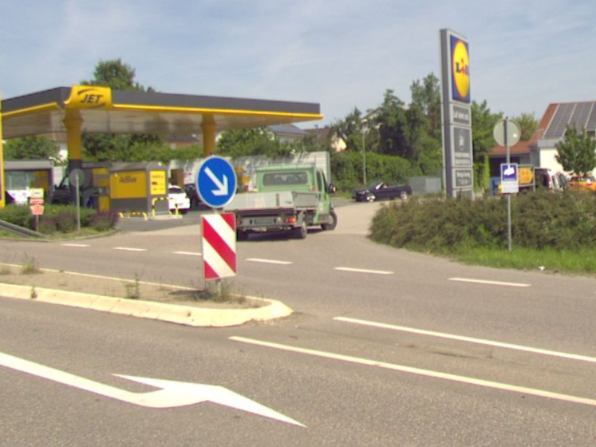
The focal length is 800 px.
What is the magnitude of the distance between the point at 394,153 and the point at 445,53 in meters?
50.5

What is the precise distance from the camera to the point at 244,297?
458 inches

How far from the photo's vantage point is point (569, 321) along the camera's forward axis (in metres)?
8.82

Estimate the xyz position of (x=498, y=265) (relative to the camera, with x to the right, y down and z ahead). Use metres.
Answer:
(3.92, 0.80, 15.23)

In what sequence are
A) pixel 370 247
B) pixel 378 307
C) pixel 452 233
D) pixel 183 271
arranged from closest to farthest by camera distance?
pixel 378 307 < pixel 183 271 < pixel 452 233 < pixel 370 247

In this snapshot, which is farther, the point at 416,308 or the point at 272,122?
the point at 272,122

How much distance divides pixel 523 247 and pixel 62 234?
17063 millimetres

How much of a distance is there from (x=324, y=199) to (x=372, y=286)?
14205 millimetres

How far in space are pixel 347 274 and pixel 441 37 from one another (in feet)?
36.1

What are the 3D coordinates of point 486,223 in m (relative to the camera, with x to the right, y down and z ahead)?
(4.23, 0.00, 17.53)

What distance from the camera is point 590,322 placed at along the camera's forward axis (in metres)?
8.73

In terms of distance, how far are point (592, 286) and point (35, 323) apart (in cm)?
783

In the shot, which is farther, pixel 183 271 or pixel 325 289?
pixel 183 271

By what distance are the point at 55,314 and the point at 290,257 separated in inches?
358

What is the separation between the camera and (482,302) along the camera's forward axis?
10.6m

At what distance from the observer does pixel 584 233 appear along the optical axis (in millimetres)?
16307

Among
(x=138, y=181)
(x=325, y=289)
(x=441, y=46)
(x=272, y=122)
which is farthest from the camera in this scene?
(x=272, y=122)

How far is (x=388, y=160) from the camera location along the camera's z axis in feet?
227

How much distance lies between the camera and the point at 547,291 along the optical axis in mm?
11488

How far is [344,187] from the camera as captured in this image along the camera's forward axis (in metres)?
62.0

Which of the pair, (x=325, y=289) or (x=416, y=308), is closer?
(x=416, y=308)

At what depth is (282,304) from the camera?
35.6 feet

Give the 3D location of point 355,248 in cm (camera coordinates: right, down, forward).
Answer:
(154, 64, 2068)
